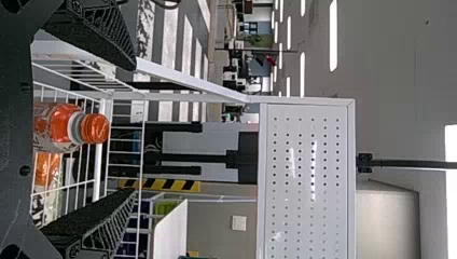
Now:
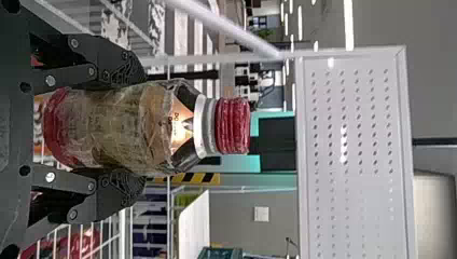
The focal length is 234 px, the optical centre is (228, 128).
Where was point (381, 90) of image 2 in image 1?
[332, 136]
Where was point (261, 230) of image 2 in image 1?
[238, 239]
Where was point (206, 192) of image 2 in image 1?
[185, 201]
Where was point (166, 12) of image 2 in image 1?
[155, 17]
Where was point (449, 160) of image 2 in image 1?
[416, 177]
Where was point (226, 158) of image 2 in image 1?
[206, 169]
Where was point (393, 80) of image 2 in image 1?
[344, 128]
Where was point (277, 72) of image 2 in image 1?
[265, 79]
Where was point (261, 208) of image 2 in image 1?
[239, 217]
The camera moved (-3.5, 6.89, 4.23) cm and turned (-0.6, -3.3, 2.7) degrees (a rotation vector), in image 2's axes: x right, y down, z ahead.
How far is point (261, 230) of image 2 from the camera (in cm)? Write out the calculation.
Same point in image 1: (238, 239)
Lens distortion: small
Without the rotation = (238, 239) rotated by (0.6, 3.3, -2.7) degrees = (257, 236)
Disparity in y = 236 - 230 = 6 px, too small to triangulate
Depth by eye ≈ 205.5 cm
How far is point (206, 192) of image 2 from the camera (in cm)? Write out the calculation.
Same point in image 1: (185, 201)
Lens distortion: small
Without the rotation = (185, 201) rotated by (0.6, 3.3, -2.7) degrees = (202, 199)
Disparity in y = 199 - 192 = 7 px, too small to triangulate
Depth by eye ≈ 160.3 cm
